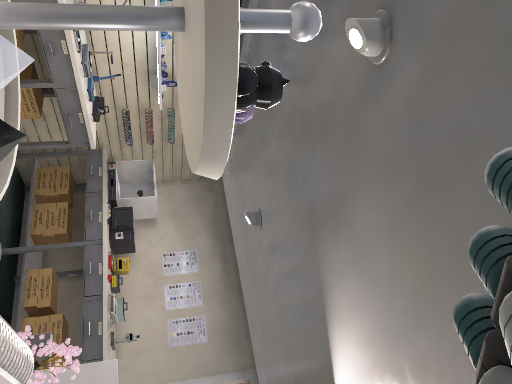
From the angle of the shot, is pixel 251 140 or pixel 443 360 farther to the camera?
pixel 251 140

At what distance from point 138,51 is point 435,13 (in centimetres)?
278.3

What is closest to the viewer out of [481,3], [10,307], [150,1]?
[481,3]

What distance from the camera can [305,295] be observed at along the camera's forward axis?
259.1 cm

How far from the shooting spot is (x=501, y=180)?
17.7 centimetres

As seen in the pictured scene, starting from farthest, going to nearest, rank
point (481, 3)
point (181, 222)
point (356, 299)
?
point (181, 222) > point (356, 299) > point (481, 3)

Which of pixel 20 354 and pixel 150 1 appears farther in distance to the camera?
pixel 150 1

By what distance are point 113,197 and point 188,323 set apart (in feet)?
4.545

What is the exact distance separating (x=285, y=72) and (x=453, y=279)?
5.665ft

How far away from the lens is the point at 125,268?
4063mm

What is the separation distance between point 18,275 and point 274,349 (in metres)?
2.544

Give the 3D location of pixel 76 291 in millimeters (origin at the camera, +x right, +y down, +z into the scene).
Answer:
(-1689, 936, 4232)

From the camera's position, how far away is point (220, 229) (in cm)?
484.4

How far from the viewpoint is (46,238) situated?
13.231 ft

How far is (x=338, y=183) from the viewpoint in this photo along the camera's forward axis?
2032mm

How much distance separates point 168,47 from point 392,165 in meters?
2.581

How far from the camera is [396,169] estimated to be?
61.00 inches

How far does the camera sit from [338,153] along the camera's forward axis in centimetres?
201.0

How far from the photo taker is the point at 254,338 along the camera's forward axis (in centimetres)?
407.1

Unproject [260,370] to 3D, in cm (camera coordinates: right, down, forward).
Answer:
(3.9, 155.4, 391.4)

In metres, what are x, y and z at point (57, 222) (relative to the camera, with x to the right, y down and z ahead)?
(-1.800, 0.276, 4.077)

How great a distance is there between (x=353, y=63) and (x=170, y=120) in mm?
2713

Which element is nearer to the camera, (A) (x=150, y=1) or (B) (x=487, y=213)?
(B) (x=487, y=213)
